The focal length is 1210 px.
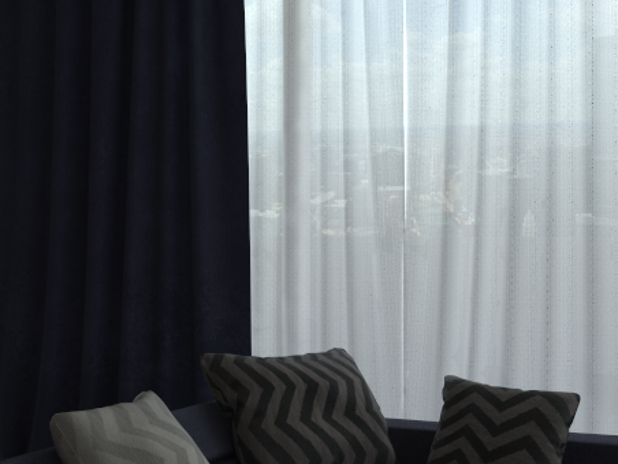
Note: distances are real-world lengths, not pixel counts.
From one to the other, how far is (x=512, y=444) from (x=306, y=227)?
1401 millimetres

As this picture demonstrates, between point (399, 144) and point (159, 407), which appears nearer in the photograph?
point (159, 407)

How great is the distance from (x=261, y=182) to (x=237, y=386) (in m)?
1.32

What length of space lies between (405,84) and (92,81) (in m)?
1.28

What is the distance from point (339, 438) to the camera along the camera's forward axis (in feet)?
11.7

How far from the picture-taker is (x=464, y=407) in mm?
3685

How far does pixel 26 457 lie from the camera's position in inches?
102

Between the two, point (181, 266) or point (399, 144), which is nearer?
point (399, 144)

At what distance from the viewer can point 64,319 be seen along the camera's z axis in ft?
16.2

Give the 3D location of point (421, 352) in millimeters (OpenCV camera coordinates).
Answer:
(408, 440, 4499)

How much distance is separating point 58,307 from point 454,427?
6.40 feet

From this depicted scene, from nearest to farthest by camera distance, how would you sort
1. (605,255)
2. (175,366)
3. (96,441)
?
(96,441), (605,255), (175,366)

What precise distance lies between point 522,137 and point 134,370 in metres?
1.76

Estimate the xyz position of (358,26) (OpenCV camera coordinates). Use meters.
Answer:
(0.18, -0.77, 4.59)

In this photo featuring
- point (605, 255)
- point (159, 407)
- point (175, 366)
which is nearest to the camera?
point (159, 407)

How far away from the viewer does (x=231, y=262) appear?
4696 millimetres

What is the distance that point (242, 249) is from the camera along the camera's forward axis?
468 cm

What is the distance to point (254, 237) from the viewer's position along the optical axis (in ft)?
15.4

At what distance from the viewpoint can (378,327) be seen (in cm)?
456

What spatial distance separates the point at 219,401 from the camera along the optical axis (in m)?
3.57

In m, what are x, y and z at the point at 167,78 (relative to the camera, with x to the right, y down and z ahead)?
(-0.56, -0.61, 4.76)

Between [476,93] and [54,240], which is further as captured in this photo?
[54,240]

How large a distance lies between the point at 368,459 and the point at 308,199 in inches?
52.0
